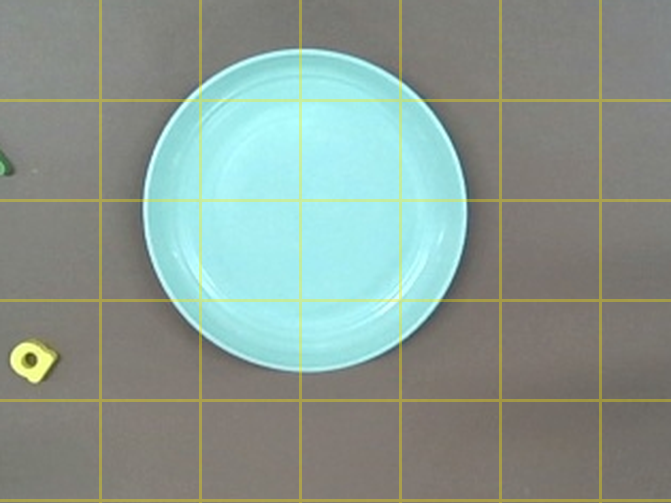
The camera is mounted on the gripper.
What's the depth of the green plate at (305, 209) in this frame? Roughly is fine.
21 inches
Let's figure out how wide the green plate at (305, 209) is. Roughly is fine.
8 inches
